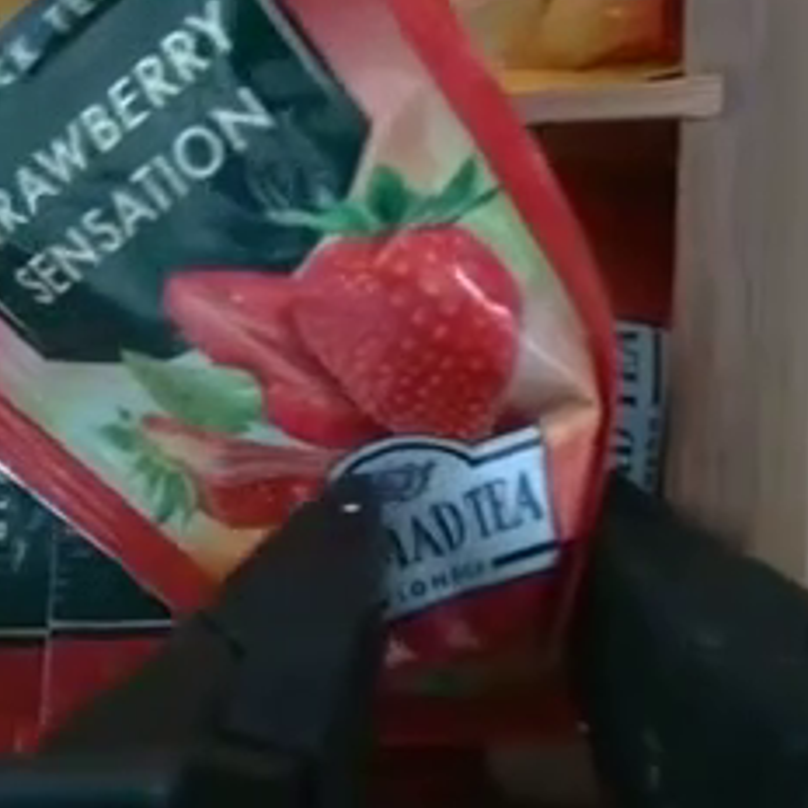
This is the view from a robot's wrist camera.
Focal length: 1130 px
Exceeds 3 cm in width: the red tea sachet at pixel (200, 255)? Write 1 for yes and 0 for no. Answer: 1
